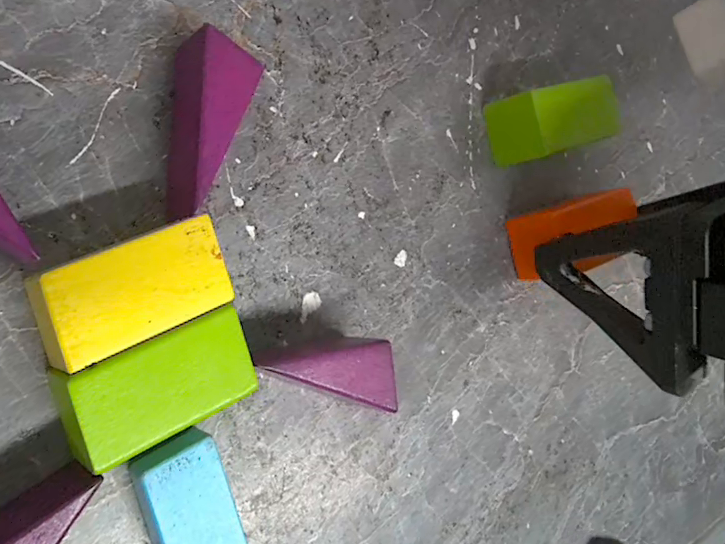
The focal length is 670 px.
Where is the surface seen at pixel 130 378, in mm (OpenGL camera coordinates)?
(-72, -30, -201)

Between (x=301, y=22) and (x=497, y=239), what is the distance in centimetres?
13.8

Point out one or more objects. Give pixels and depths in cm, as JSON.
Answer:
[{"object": "yellow brick", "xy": [132, 294], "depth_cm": 20.2}, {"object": "green hub brick", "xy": [157, 389], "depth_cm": 20.6}]

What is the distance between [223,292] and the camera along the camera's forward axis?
0.221m

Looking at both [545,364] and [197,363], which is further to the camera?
[545,364]

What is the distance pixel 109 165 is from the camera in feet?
0.743

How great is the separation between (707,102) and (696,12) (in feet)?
0.723

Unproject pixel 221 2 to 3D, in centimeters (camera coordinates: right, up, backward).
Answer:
(-5.7, 10.2, -25.6)

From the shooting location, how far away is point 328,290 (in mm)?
283

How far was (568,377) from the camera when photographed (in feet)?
1.209

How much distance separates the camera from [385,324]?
30.0 centimetres

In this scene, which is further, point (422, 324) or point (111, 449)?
point (422, 324)

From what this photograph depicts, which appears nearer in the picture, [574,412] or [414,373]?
[414,373]

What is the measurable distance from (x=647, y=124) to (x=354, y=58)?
0.211 metres

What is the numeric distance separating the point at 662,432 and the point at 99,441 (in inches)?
12.79

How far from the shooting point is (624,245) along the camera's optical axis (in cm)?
28.6

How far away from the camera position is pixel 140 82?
234 millimetres

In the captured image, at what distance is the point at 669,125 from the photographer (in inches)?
17.23
